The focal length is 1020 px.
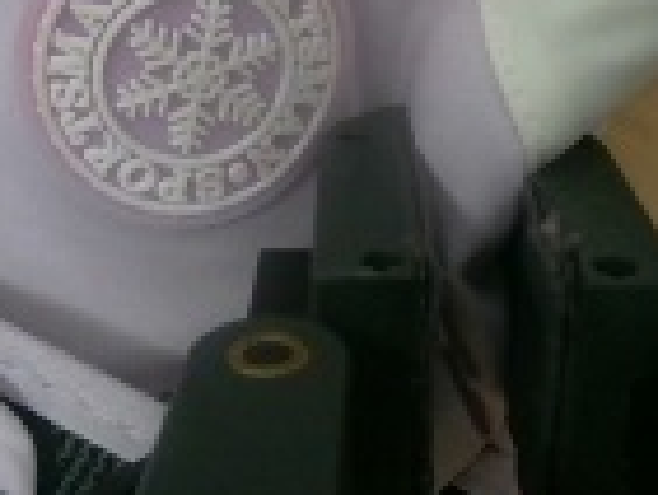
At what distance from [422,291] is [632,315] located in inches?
0.63

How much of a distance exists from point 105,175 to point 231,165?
0.012 m

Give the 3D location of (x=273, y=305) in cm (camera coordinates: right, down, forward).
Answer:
(-0.5, 0.5, 8.7)

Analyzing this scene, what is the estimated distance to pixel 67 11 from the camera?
86 mm

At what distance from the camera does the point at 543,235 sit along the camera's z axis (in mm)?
86

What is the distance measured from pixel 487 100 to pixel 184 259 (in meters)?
0.033

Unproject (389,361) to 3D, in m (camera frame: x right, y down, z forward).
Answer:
(0.005, 0.009, 0.078)

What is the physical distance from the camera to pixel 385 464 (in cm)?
8.1

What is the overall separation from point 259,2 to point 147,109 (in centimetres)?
1.4

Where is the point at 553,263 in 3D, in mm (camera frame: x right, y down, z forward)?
(18, 1, 82)

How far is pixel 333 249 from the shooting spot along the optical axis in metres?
0.080

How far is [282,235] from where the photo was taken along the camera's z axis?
0.327 ft

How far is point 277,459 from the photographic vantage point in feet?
0.203

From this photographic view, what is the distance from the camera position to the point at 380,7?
0.303 ft

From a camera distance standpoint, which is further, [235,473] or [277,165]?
[277,165]

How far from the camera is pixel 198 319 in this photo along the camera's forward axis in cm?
10.1

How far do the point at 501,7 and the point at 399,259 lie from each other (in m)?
0.027

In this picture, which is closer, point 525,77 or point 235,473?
point 235,473

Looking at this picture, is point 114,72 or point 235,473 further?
point 114,72

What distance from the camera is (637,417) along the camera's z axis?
0.261ft

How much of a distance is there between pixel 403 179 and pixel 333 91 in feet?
0.038
